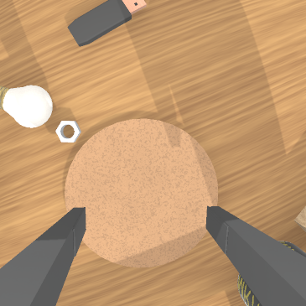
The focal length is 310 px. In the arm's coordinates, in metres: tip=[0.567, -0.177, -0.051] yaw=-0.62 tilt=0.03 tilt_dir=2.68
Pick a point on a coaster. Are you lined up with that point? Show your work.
Coaster: at (141, 192)
Going straight down, the gripper lands at: (145, 202)
Error right in the image ≈ -0.001 m
Error up in the image ≈ 0.007 m
Image right, in the arm's axes = (cos(yaw), sin(yaw)) = (cos(-0.62), sin(-0.62)) = (0.814, -0.581)
Image up, in the arm's axes = (-sin(yaw), cos(yaw)) = (0.581, 0.814)
Move = error right × image right + error up × image up = -0.001 × (0.814, -0.581) + 0.007 × (0.581, 0.814) = (0.003, 0.006) m
Goal = tip + move = (0.567, -0.177) + (0.003, 0.006) = (0.570, -0.171) m
Length of the move = √(0.003² + 0.006²) = 0.007 m
Lined up (within 0.02 m)? 0.007 < 0.02, so yes
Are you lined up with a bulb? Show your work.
Bulb: at (21, 103)
Going straight down, the gripper lands at: (145, 202)
Error right in the image ≈ -0.068 m
Error up in the image ≈ 0.059 m
Image right, in the arm's axes = (cos(yaw), sin(yaw)) = (cos(-0.62), sin(-0.62)) = (0.814, -0.581)
Image up, in the arm's axes = (-sin(yaw), cos(yaw)) = (0.581, 0.814)
Move = error right × image right + error up × image up = -0.068 × (0.814, -0.581) + 0.059 × (0.581, 0.814) = (-0.021, 0.088) m
Goal = tip + move = (0.567, -0.177) + (-0.021, 0.088) = (0.546, -0.089) m
Length of the move = √((-0.021)² + 0.088²) = 0.090 m
Lined up (within 0.02 m)? 0.090 ≥ 0.02, so no
